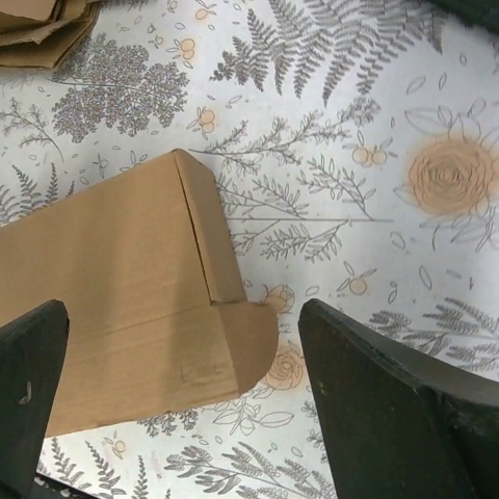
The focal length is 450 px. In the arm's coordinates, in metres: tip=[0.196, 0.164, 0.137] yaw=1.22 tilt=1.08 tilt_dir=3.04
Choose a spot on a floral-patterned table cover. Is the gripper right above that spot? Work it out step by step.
Floral-patterned table cover: pixel (412, 155)
Spot straight below the gripper: (277, 314)
Gap right in the picture ~ 0.078 m
Gap up in the picture ~ 0.088 m
Picture right, in the arm's axes = (cos(yaw), sin(yaw)) = (cos(1.22), sin(1.22)) = (0.344, 0.939)
Picture up, in the arm's axes = (-sin(yaw), cos(yaw)) = (-0.939, 0.344)
Move = gap right * picture right + gap up * picture up = 0.078 * (0.344, 0.939) + 0.088 * (-0.939, 0.344) = (-0.056, 0.104) m
Goal = tip + move = (0.196, 0.164) + (-0.056, 0.104) = (0.140, 0.268) m
Length of the move = sqrt((-0.056)**2 + 0.104**2) = 0.118 m
Lined up (within 0.02 m)? 0.118 >= 0.02, so no
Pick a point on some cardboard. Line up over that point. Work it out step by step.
Cardboard: pixel (121, 252)
Spot straight below the gripper: (277, 314)
Gap right in the picture ~ -0.080 m
Gap up in the picture ~ 0.037 m
Picture right, in the arm's axes = (cos(yaw), sin(yaw)) = (cos(1.22), sin(1.22)) = (0.344, 0.939)
Picture up, in the arm's axes = (-sin(yaw), cos(yaw)) = (-0.939, 0.344)
Move = gap right * picture right + gap up * picture up = -0.080 * (0.344, 0.939) + 0.037 * (-0.939, 0.344) = (-0.062, -0.062) m
Goal = tip + move = (0.196, 0.164) + (-0.062, -0.062) = (0.134, 0.102) m
Length of the move = sqrt((-0.062)**2 + (-0.062)**2) = 0.088 m
Lined up before moving (within 0.02 m)? 0.088 >= 0.02, so no
